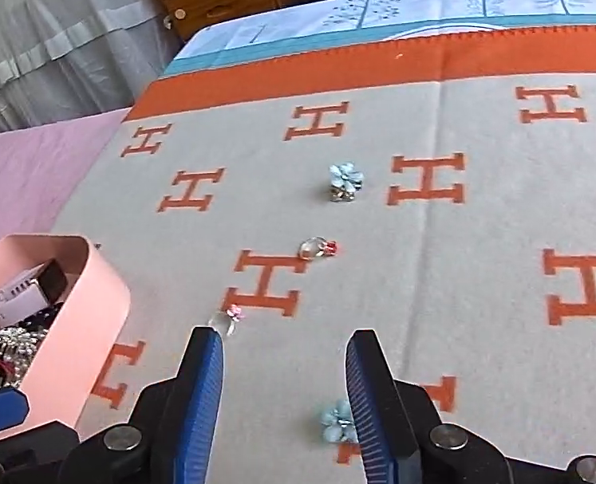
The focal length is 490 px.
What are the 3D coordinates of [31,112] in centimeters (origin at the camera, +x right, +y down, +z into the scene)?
(-99.2, -47.7, 158.0)

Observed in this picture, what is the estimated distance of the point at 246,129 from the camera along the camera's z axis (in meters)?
0.392

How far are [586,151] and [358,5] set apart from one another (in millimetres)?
341

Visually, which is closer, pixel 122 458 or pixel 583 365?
pixel 122 458

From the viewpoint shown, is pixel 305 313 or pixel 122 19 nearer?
pixel 305 313

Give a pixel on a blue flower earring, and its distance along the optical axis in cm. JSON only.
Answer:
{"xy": [335, 423], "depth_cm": 20.6}

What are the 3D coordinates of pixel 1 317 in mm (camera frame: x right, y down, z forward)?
(-198, 53, 282)

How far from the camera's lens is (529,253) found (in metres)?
0.229

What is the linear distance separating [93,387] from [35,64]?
1537mm

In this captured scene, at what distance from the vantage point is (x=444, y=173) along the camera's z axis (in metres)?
0.286

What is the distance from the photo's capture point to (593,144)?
25.9 cm

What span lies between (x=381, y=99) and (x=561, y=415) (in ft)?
0.863

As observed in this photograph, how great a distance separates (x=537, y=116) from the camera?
29.2 centimetres

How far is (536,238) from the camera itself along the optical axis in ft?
0.764

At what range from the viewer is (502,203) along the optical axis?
256mm

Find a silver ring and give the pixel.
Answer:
(226,321)

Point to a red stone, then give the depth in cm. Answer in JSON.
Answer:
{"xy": [315, 247], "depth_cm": 28.1}

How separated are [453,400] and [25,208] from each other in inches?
29.38

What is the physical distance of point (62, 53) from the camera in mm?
1350

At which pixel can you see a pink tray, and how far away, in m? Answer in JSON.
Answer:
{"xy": [94, 317], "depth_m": 0.268}

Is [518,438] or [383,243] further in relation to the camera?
[383,243]
